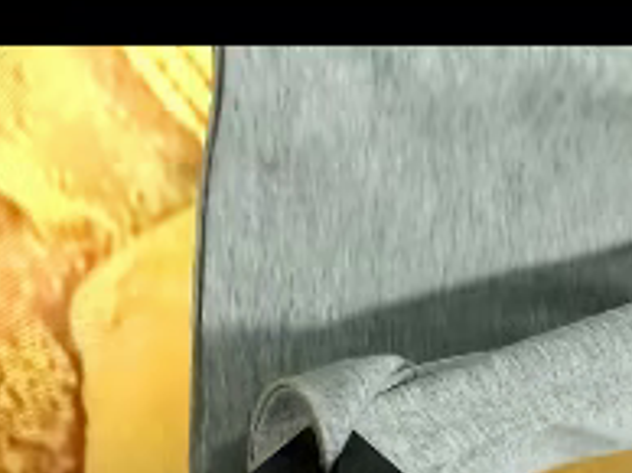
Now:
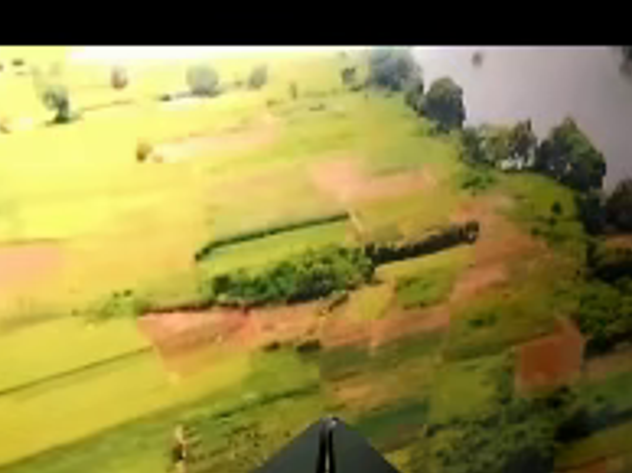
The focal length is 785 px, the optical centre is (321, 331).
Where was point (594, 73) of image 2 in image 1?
out of view
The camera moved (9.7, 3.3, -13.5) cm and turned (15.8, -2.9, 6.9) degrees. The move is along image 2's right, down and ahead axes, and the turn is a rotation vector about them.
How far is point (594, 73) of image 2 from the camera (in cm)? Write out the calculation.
Match in image 1: out of view, so can't triangulate
Depth ≈ 38.1 cm
